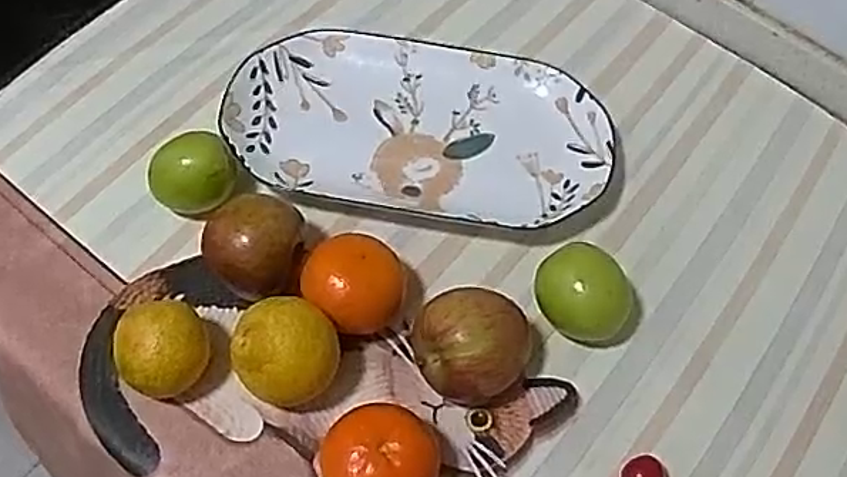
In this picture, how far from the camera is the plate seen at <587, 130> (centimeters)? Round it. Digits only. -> 61
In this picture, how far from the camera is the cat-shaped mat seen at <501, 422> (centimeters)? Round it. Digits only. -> 52
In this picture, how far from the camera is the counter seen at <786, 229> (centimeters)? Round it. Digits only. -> 59
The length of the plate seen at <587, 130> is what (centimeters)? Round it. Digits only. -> 29
